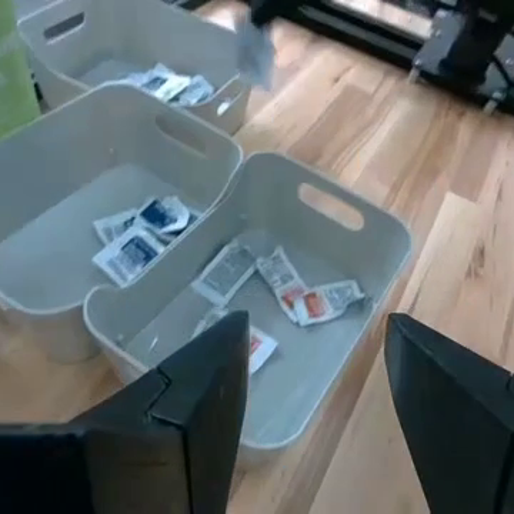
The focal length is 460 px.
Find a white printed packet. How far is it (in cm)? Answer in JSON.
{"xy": [123, 259], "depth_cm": 35.0}
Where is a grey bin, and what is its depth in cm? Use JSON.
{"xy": [6, 209], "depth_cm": 34.6}
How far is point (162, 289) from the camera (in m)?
0.328
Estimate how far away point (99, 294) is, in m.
0.260
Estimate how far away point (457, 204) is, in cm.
47.6
